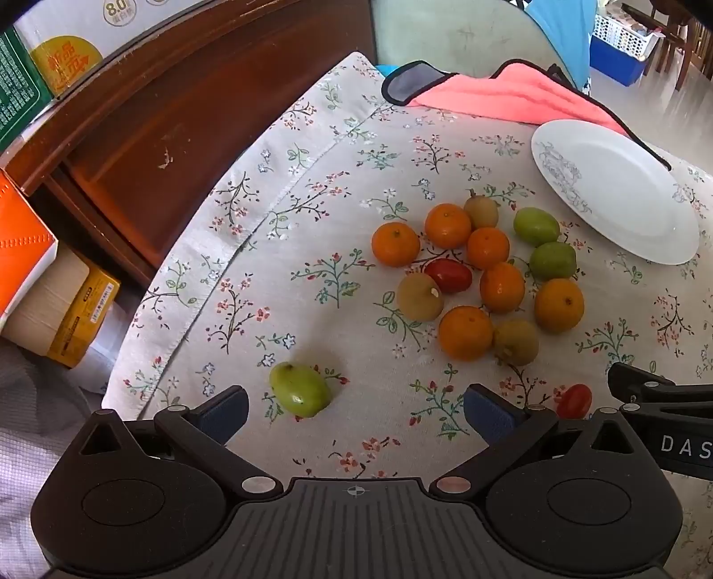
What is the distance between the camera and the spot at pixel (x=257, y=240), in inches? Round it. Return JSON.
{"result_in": 10}
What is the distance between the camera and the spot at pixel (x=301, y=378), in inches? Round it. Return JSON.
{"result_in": 7}
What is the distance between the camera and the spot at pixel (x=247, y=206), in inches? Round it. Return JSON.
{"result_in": 11}
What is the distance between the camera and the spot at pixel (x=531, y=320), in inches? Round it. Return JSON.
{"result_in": 8}
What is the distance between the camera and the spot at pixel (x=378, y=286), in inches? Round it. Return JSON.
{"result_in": 9}
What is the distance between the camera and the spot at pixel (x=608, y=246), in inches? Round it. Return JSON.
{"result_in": 8}
